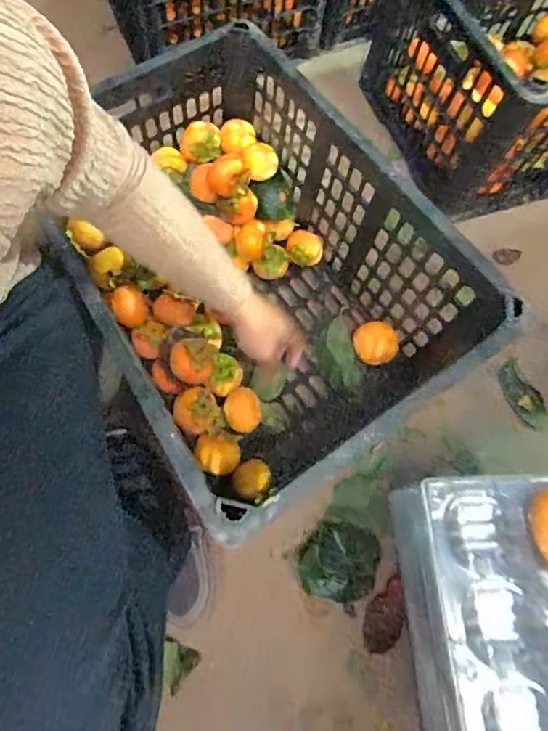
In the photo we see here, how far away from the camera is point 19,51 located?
0.196 m

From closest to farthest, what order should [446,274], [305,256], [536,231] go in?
[446,274]
[305,256]
[536,231]

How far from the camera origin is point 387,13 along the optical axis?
0.866 meters

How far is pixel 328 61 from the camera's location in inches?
36.94

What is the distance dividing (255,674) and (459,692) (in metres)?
0.296

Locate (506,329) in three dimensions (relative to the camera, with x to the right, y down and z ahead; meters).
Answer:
(0.206, -0.040, 0.489)

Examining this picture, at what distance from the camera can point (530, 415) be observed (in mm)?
768

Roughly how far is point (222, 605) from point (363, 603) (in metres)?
0.169

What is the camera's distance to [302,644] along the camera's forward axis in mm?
698

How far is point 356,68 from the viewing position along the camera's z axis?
36.67 inches

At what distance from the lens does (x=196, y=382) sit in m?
0.670

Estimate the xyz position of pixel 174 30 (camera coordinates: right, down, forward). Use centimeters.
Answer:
(-16.7, -56.5, 75.2)

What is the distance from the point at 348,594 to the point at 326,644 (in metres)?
0.067

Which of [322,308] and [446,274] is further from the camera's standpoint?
[322,308]

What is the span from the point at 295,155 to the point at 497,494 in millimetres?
450

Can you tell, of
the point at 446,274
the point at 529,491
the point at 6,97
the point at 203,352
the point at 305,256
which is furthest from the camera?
the point at 305,256

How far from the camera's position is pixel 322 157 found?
0.610 meters

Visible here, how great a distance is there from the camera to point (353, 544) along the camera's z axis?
70.2 centimetres

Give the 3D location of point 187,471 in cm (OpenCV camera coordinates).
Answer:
(-7.3, 7.7, 44.3)

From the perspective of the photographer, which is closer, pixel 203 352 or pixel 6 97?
pixel 6 97

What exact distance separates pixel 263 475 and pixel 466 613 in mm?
251

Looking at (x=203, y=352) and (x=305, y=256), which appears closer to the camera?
(x=203, y=352)

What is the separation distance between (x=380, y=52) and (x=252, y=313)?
2.278ft
